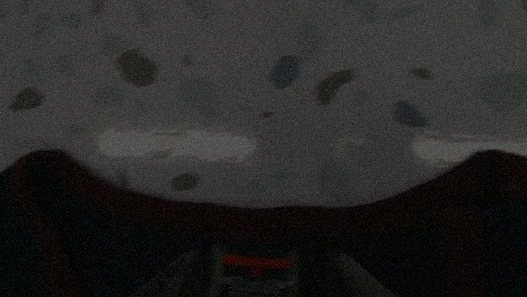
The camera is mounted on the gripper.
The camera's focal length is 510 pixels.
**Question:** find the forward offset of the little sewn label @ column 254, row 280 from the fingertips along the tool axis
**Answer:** ~3.8 centimeters.

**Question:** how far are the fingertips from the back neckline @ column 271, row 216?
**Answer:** ~7.8 centimeters.

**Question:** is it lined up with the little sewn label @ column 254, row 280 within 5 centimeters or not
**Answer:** Nope.

